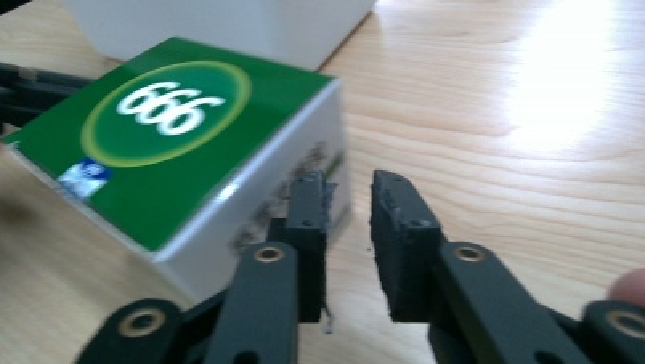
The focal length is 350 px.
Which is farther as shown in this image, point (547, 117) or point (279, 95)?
point (547, 117)

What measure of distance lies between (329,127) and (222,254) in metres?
0.054

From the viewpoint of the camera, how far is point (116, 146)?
0.337ft

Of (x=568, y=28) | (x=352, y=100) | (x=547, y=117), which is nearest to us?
(x=547, y=117)

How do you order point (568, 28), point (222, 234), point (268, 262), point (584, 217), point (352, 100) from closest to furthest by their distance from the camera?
1. point (268, 262)
2. point (222, 234)
3. point (584, 217)
4. point (352, 100)
5. point (568, 28)

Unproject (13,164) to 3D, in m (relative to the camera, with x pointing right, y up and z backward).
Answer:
(-0.206, 0.012, -0.229)

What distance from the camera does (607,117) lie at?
186mm

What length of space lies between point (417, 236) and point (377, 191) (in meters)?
0.023

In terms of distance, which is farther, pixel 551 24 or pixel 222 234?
pixel 551 24

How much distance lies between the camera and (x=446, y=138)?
192 millimetres

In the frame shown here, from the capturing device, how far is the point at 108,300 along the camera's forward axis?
0.505ft

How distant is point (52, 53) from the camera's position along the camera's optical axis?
343 mm

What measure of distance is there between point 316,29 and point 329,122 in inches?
5.20

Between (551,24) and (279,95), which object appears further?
(551,24)

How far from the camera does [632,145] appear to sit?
17.2cm

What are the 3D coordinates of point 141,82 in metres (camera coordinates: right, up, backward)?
(-0.065, 0.036, -0.125)

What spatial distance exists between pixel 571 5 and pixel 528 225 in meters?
0.218

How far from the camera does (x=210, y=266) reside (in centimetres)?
9.1

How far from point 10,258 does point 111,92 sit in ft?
0.406

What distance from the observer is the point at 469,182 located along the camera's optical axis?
171 millimetres

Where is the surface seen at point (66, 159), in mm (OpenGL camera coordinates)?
(-76, 7, -102)

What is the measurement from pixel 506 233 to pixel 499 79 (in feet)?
0.380

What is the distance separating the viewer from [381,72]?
24.1cm
